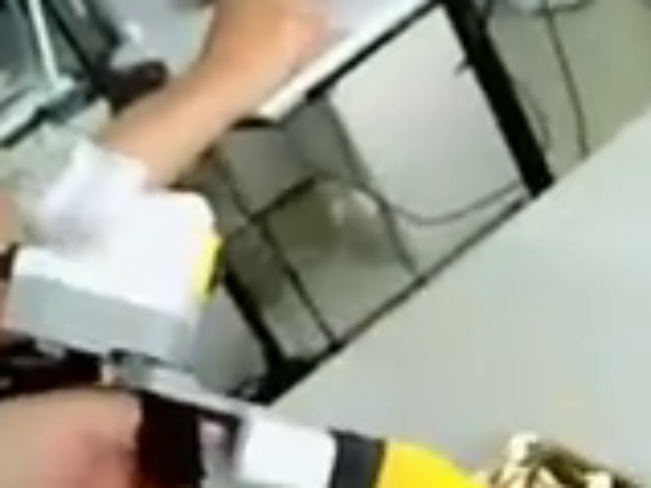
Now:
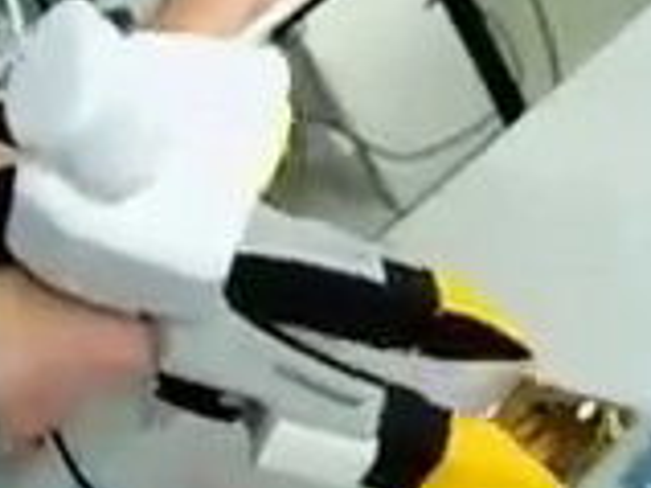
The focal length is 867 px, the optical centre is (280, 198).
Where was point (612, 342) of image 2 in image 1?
[628, 413]
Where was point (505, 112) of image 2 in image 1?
[531, 181]
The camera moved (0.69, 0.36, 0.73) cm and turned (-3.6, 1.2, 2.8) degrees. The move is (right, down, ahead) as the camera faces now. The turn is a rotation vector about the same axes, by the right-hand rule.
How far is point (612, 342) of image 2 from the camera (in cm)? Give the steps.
Same point in image 1: (628, 413)
Lens distortion: too large to triangulate
Estimated depth ≈ 31.6 cm
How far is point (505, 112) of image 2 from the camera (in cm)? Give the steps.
Same point in image 1: (531, 181)
Lens distortion: too large to triangulate
Estimated depth ≈ 92.5 cm
